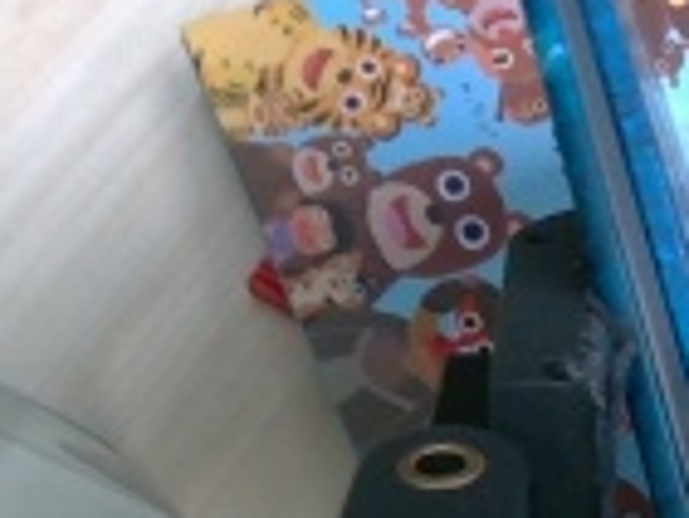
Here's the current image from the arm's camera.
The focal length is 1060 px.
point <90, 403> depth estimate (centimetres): 37.6
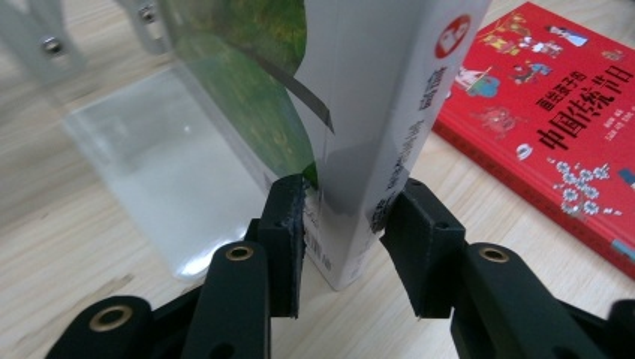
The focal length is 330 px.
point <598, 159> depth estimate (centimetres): 17.7
